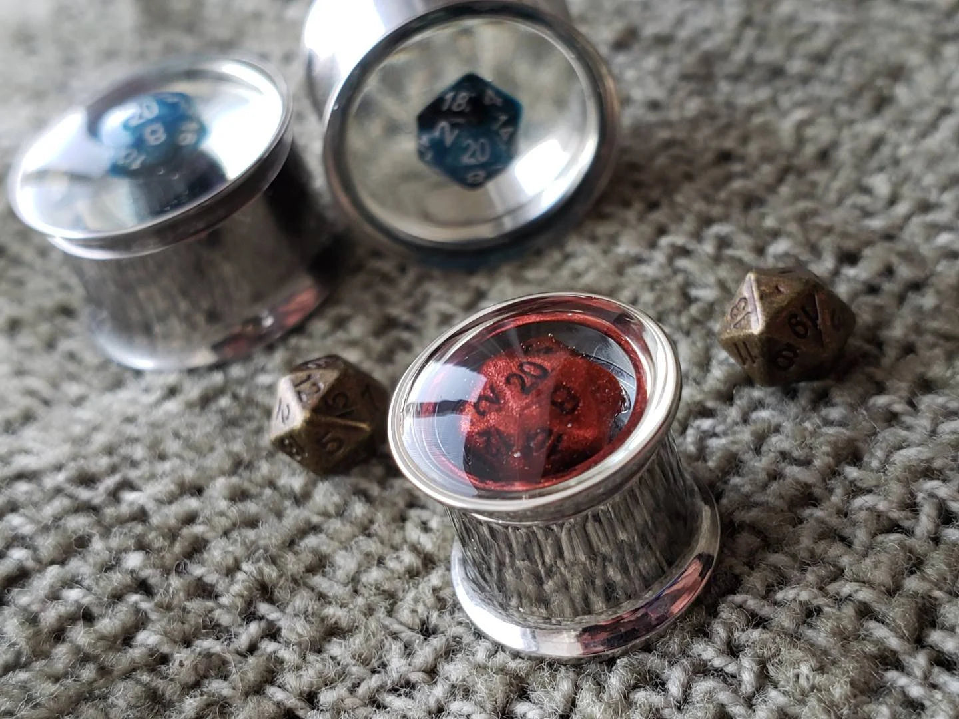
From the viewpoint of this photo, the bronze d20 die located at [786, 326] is 5.0 in away.
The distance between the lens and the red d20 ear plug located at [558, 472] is 4.5 in.
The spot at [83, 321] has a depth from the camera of 6.4 in.
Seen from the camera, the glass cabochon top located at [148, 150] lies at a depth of 6.0 in.
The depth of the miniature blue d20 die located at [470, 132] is 6.1 in.
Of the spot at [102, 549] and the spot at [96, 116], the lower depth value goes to the spot at [102, 549].
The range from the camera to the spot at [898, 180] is 5.9 in.
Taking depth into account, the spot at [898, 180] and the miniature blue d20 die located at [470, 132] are 1.6 in apart.
